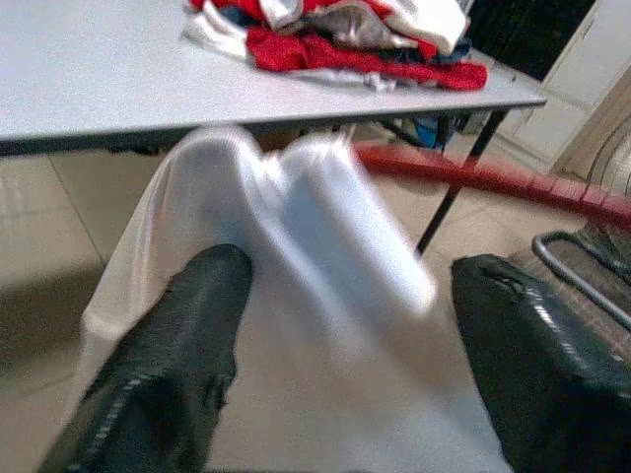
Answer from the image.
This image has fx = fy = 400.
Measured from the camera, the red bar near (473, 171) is 0.084 meters away.
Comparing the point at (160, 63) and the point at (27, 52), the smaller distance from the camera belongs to the point at (27, 52).
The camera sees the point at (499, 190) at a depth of 0.083 meters.
